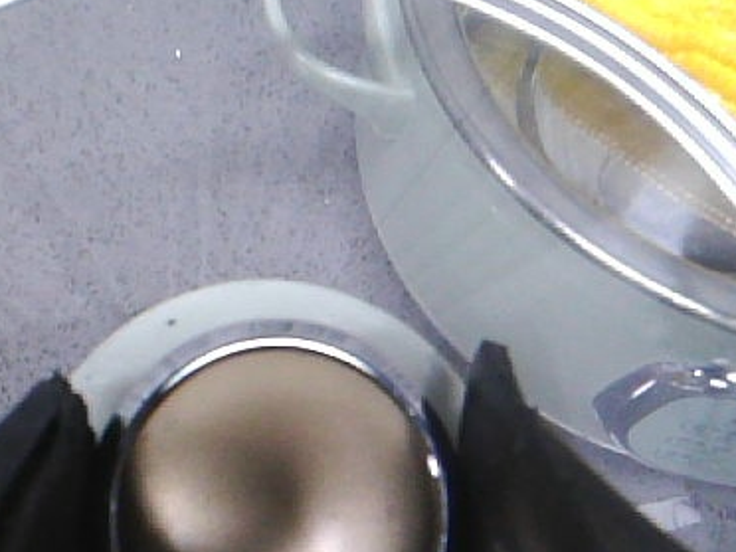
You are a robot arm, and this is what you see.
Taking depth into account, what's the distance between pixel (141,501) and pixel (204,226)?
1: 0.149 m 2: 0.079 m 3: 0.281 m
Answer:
3
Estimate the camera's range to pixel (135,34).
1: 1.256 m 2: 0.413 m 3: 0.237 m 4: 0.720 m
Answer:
2
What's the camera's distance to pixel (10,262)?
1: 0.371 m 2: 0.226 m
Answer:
1
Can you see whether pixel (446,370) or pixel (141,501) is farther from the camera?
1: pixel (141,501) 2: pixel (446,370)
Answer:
2
